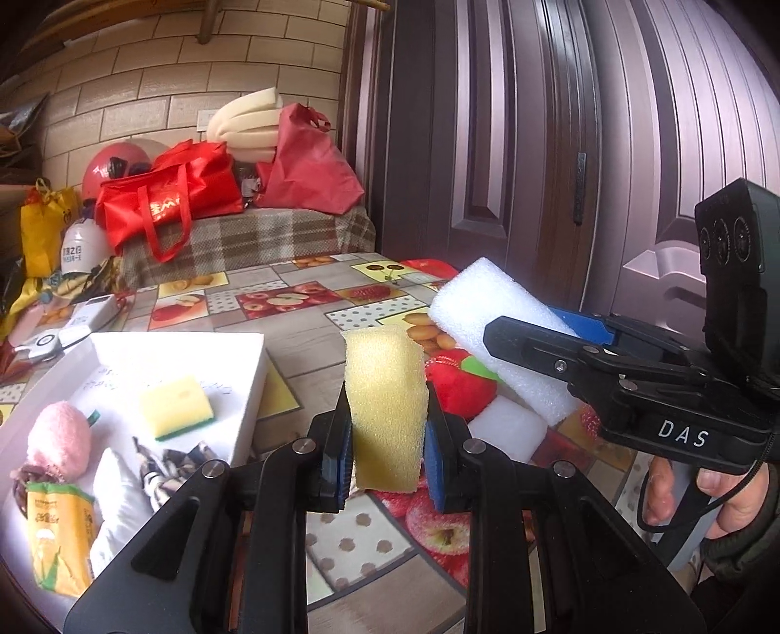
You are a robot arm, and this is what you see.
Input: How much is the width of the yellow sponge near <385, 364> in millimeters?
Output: 25 mm
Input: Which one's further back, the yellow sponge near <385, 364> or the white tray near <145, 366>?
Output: the white tray
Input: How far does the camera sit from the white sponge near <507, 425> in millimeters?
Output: 203 mm
